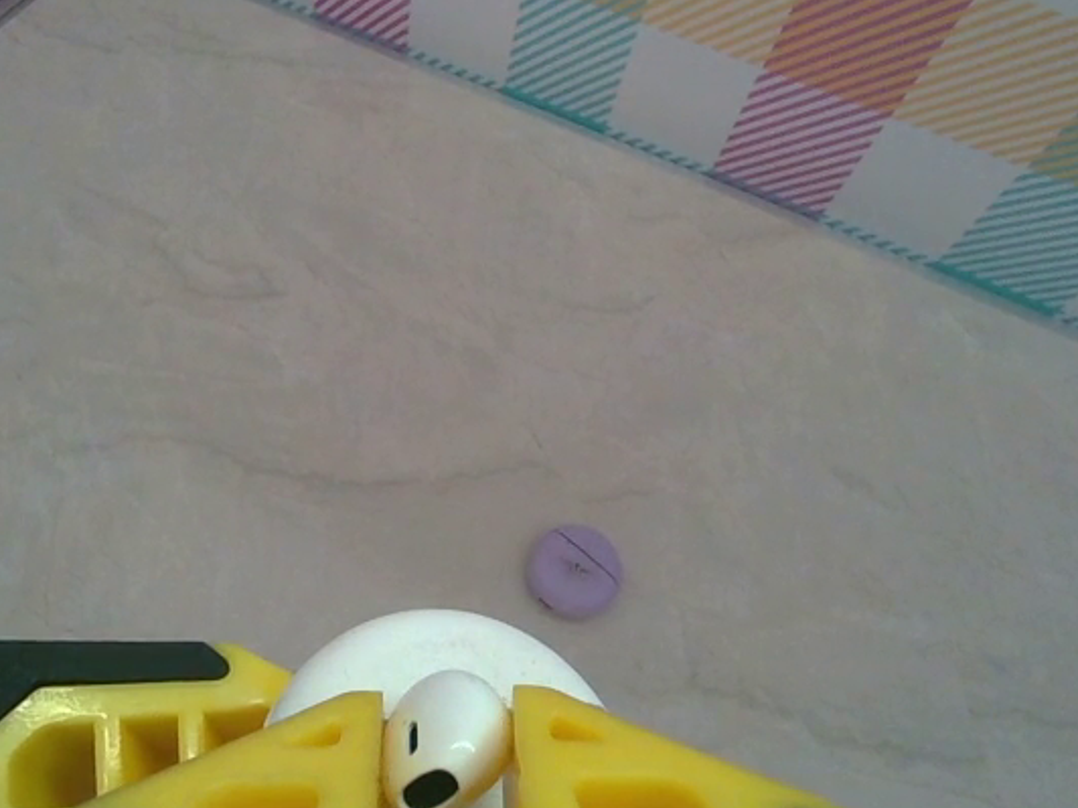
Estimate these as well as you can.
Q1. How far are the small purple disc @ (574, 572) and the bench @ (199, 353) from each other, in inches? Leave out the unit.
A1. 10.2

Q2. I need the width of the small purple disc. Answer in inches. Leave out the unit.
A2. 2.0

